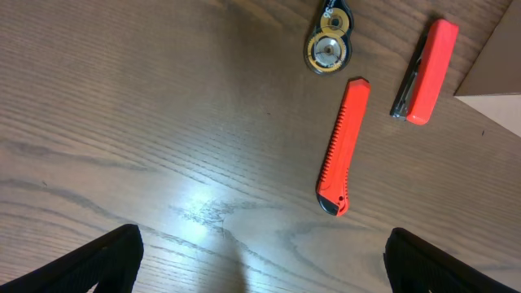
Please say distance from gripper finger tip until the red cutter at (331, 188).
(1) 42 cm (2) 86 cm (3) 20 cm
(3)

